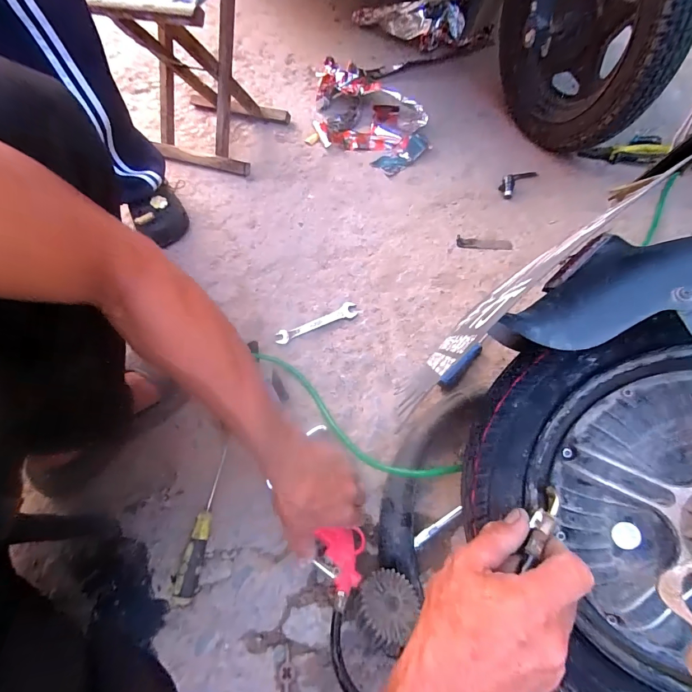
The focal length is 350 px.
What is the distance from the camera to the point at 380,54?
3.728 feet

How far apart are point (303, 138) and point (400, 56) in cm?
47.6

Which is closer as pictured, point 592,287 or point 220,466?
point 592,287

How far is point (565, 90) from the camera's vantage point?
2.604ft

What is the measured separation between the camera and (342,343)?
0.62 metres

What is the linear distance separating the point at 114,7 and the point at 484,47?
0.96 m

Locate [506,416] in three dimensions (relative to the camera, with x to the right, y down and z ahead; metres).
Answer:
(0.139, 0.061, 0.307)

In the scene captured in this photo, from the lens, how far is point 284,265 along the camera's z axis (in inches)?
28.27

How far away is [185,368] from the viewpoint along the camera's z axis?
1.013 feet

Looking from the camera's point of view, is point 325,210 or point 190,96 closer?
point 325,210

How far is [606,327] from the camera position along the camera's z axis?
0.26m

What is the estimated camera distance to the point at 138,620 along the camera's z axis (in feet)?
1.43

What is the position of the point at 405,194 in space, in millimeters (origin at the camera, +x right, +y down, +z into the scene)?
(133, -339, 793)

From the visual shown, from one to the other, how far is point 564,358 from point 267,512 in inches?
16.75

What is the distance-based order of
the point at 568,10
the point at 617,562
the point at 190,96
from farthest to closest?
the point at 190,96 → the point at 568,10 → the point at 617,562

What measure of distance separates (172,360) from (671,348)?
0.41m

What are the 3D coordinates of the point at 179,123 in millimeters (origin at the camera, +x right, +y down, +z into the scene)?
(-469, -628, 1000)

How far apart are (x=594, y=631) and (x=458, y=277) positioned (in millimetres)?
538

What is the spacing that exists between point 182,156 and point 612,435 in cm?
102.7

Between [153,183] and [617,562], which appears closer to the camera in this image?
[617,562]

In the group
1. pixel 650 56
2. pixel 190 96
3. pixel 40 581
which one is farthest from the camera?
pixel 190 96

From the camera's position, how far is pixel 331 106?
98.2cm

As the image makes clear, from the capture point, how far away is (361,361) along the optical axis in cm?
60.3
